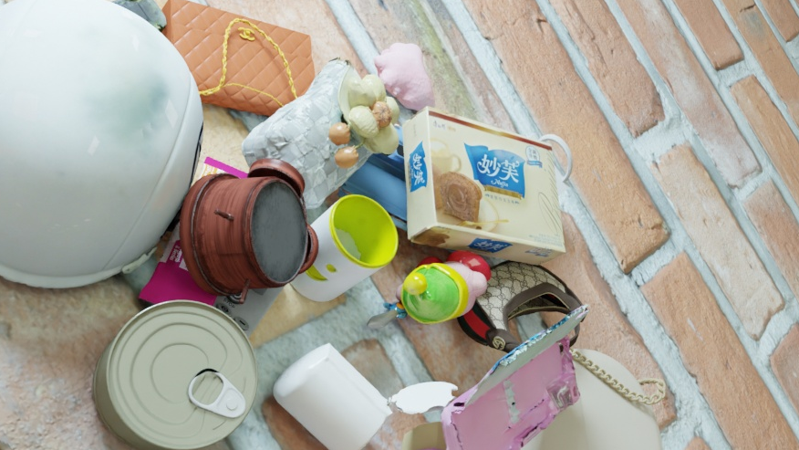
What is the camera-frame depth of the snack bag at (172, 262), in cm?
84.2
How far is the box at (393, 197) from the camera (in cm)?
102.7
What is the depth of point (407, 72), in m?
1.078
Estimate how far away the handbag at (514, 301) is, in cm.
103.3
